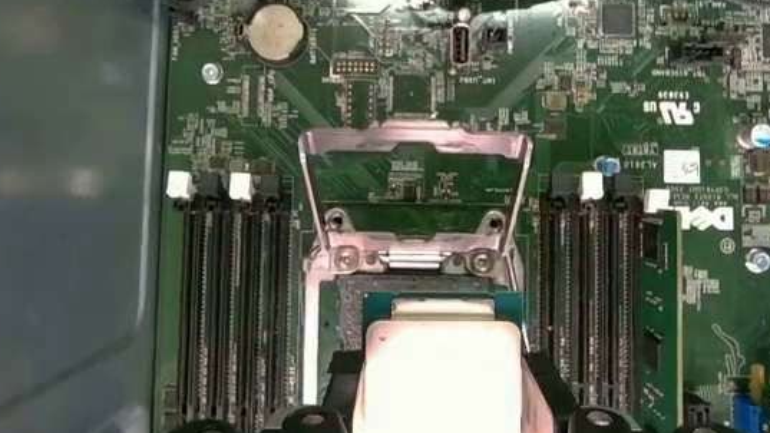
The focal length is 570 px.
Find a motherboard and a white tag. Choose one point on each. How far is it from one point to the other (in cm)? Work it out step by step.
Motherboard: at (631, 152), depth: about 20.2 cm
White tag: at (681, 162), depth: about 20.1 cm
Difference across the image: about 1.8 cm
Depth difference = 20.2 - 20.1 = 0.1 cm
Distance = sqrt(difference across the image^2 + depth difference^2) = sqrt(1.8^2 + 0.1^2) = 1.8 cm
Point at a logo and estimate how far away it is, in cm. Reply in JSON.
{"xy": [701, 217], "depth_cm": 20.0}
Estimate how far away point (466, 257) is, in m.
0.194
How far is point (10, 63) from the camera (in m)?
0.128
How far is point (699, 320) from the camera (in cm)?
19.7
